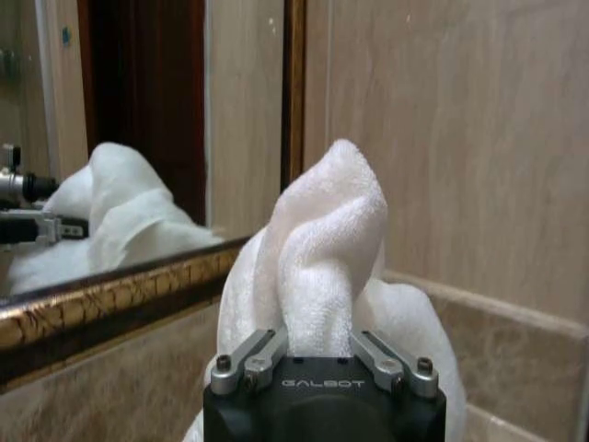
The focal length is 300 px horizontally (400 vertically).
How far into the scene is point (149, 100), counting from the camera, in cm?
102.9 centimetres, roughly.

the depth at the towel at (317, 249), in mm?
I'd estimate 172 millimetres.

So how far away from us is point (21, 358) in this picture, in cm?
Point (21, 358) sits about 20.5 centimetres away.

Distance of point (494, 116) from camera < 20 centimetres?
No.

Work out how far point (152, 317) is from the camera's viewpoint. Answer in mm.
Roughly 279 millimetres from the viewpoint.

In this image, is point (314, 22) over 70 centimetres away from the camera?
No.

